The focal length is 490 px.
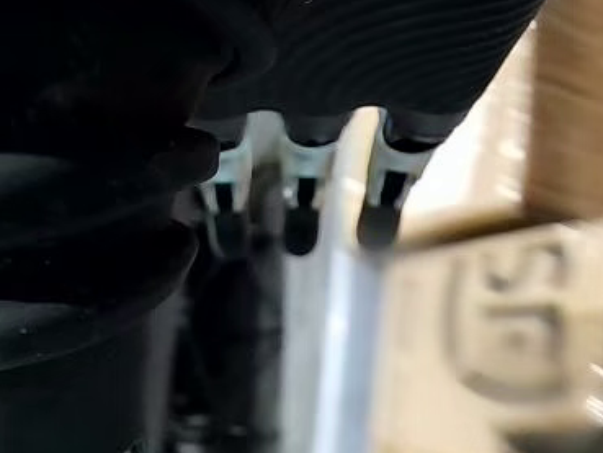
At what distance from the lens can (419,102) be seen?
0.096 metres

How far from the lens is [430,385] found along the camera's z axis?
270 millimetres

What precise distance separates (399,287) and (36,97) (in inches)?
11.26

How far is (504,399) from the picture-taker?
229 millimetres

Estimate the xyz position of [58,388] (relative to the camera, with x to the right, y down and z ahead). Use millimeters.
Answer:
(-30, 20, 56)

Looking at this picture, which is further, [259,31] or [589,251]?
[589,251]

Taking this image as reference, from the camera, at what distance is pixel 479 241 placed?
270 millimetres

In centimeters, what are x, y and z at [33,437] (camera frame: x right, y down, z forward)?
(-3.4, 2.6, 5.6)

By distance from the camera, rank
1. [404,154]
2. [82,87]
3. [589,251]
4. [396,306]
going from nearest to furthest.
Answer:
1. [82,87]
2. [404,154]
3. [589,251]
4. [396,306]

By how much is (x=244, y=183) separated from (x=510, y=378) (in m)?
0.164

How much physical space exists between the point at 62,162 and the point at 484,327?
239 mm

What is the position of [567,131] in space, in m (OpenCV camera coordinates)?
(0.118, -0.040, 0.248)

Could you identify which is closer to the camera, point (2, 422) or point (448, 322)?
point (2, 422)

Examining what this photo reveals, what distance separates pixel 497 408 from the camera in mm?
230

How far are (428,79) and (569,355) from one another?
0.165 meters

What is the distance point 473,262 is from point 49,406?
0.244m

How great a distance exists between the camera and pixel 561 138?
24.8cm

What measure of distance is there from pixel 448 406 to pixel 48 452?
0.768ft

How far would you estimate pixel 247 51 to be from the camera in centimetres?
6.8

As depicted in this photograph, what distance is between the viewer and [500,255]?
0.255 m

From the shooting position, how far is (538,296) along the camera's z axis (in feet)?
0.754

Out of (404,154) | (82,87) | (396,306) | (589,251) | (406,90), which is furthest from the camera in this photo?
(396,306)

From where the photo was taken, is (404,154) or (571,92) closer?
(404,154)
